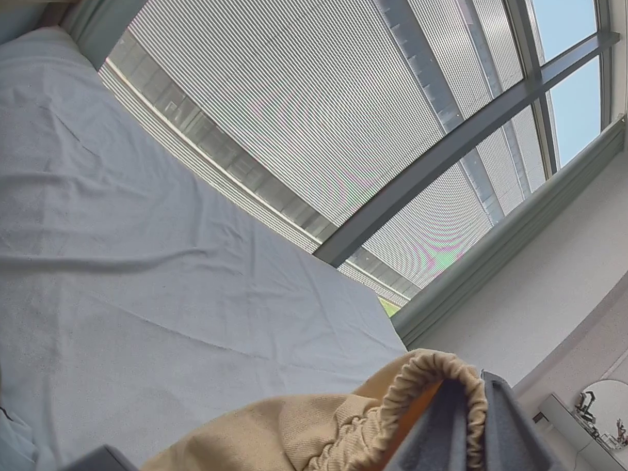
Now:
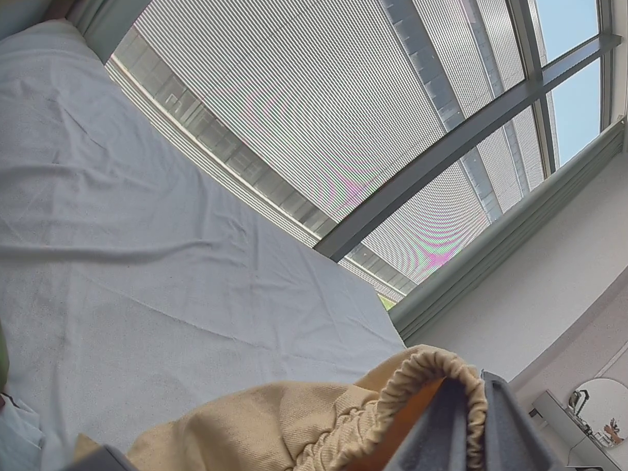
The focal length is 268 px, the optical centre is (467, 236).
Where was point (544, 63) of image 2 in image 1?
[542, 62]
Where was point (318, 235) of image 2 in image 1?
[319, 240]
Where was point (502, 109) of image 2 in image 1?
[501, 110]
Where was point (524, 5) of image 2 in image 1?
[521, 4]
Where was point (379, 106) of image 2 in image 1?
[376, 109]
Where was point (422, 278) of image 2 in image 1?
[425, 282]
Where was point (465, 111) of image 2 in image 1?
[463, 113]
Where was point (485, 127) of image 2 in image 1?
[485, 128]
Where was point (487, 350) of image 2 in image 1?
[492, 354]
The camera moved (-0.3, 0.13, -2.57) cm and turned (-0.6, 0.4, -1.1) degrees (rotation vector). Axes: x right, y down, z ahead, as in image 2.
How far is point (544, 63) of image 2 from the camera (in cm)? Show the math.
In image 1: (542, 62)
Lens distortion: too large to triangulate
Depth by eye ≈ 159.3 cm
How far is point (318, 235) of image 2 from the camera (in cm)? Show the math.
In image 1: (319, 240)
Lens distortion: too large to triangulate
Depth by eye ≈ 136.1 cm
